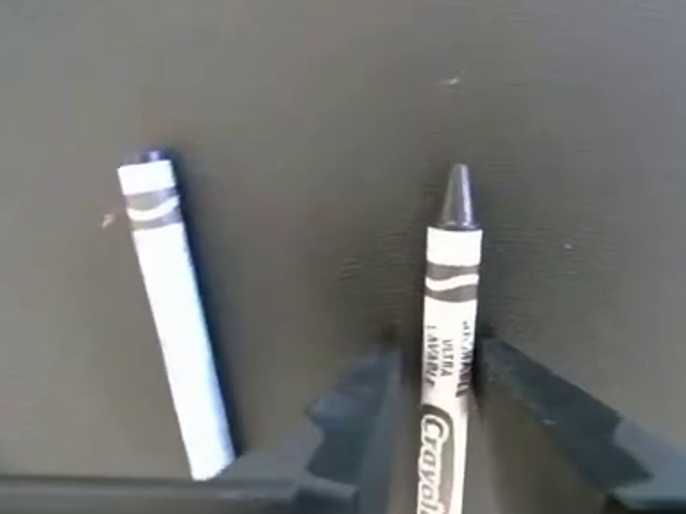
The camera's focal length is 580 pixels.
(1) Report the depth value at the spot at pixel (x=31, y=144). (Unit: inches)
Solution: 4.2 in
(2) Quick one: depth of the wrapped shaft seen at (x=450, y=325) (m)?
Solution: 0.092 m
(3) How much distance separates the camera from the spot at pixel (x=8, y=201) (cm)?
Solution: 11.1 cm
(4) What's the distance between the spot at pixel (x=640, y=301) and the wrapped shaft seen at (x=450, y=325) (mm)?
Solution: 36 mm
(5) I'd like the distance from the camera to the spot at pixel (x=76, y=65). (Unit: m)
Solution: 0.103 m
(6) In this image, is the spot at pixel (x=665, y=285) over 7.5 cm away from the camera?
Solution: yes
